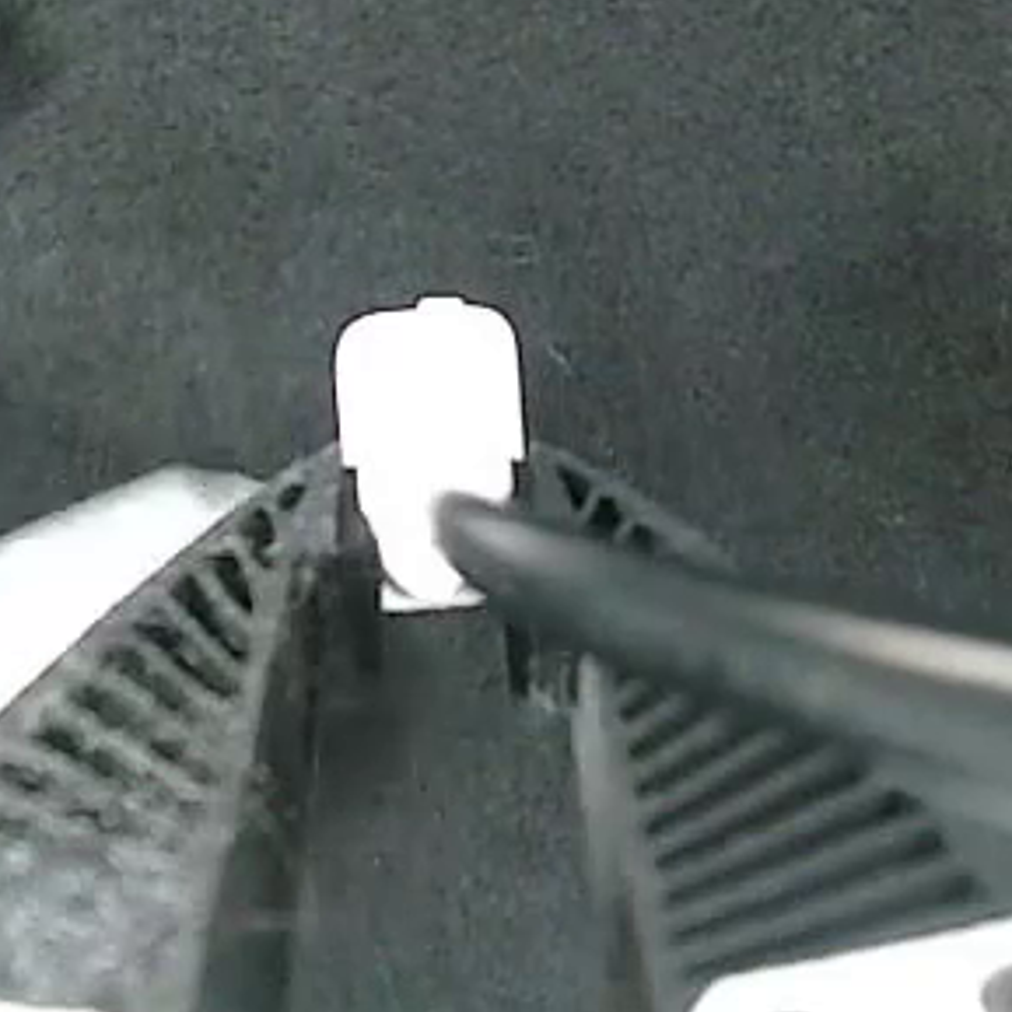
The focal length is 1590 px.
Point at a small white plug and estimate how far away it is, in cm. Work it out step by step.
Pixel: (428, 390)
Endpoints: (341, 465), (525, 444)
Size in pixels = √((525 − 341)² + (465 − 444)²) = 185 px
Real size ≈ 1.6 cm
Depth = focal length × real size ÷ size in pixels = 1590 × 1.6 ÷ 185 = 13.8 cm
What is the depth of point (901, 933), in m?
0.082
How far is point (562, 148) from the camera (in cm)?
22.7
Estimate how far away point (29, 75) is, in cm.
24.0
